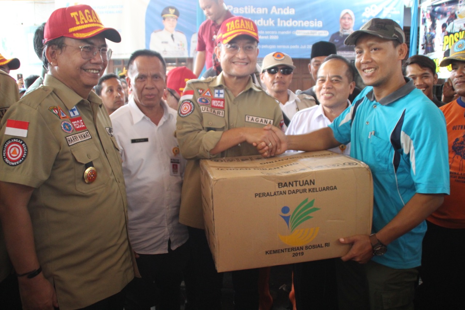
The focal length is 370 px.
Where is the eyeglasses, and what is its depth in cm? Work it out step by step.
Position in the image: (93, 51)
Endpoints: (61, 45), (111, 55)
Span in the image = sqrt((111 - 61)^2 + (55 - 45)^2) = 51 px
Physical span ≈ 16.5 cm
Depth = focal length * physical span / span in the image = 370 * 16.5 / 51 = 119.7 cm
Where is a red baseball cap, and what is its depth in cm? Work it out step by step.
Position in the image: (77, 24)
Endpoints: (45, 23), (119, 33)
Span in the image = sqrt((119 - 45)^2 + (33 - 23)^2) = 75 px
Physical span ≈ 23.7 cm
Depth = focal length * physical span / span in the image = 370 * 23.7 / 75 = 116.9 cm
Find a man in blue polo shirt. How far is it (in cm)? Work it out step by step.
Position in the image: (392, 165)
Endpoints: (385, 20), (388, 306)
Span in the image = sqrt((388 - 385)^2 + (306 - 20)^2) = 286 px
Physical span ≈ 96.2 cm
Depth = focal length * physical span / span in the image = 370 * 96.2 / 286 = 124.5 cm
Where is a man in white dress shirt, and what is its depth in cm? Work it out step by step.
Position in the image: (153, 178)
Endpoints: (140, 49), (164, 308)
Span in the image = sqrt((164 - 140)^2 + (308 - 49)^2) = 260 px
Physical span ≈ 109.0 cm
Depth = focal length * physical span / span in the image = 370 * 109.0 / 260 = 155.1 cm
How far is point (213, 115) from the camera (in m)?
1.478
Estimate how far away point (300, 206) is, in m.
1.123
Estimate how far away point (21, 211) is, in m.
1.043
